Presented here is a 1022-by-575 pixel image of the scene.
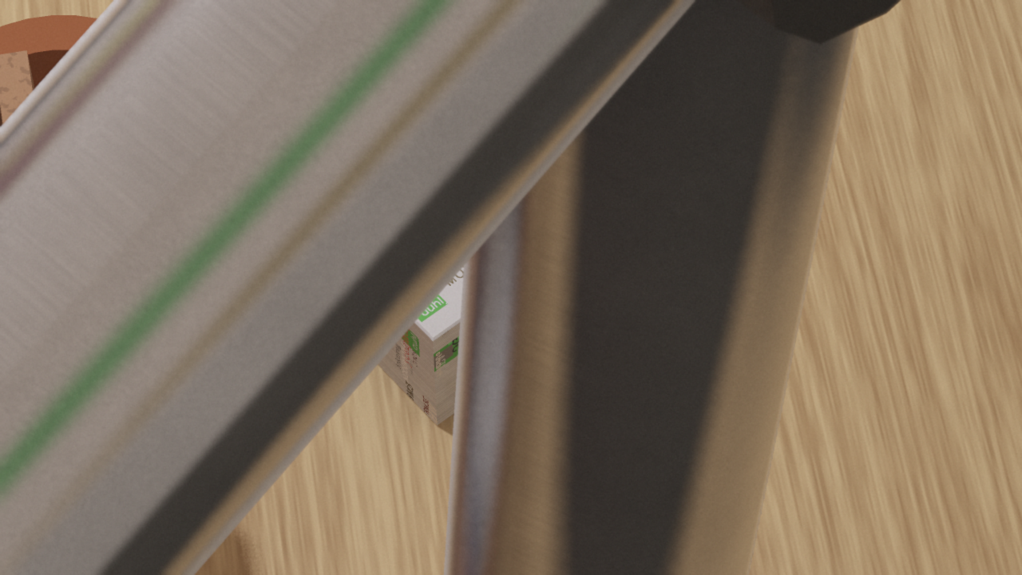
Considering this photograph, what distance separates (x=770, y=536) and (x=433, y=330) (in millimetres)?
150

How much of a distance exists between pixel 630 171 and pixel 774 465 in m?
0.654

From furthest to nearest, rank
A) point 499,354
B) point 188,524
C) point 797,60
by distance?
point 499,354, point 797,60, point 188,524

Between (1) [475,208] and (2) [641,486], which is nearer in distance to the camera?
(1) [475,208]

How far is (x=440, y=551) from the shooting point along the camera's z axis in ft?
4.172

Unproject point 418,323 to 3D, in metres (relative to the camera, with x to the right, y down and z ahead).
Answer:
(-0.034, 0.013, 1.254)

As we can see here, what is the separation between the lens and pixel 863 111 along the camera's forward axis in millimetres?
1383

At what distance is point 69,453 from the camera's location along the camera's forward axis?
0.537 metres

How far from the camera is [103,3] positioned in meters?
1.416

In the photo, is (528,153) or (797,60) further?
(797,60)

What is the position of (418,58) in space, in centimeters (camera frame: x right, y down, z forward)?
(-1.5, -3.7, 54.5)

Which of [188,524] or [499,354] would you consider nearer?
[188,524]

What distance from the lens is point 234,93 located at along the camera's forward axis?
1.780 feet

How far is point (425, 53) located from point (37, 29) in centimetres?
82.5

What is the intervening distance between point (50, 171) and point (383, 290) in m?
0.058

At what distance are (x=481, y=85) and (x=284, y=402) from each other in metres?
0.061

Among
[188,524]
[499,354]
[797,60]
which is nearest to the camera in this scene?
[188,524]

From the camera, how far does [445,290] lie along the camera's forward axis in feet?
4.140

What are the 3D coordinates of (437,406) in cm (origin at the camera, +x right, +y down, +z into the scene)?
(-2.8, 4.5, 129.0)

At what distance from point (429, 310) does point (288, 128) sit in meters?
0.716

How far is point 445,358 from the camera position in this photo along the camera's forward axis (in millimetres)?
1267

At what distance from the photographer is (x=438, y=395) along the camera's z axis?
128.5 cm

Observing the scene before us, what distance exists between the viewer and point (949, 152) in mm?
1371
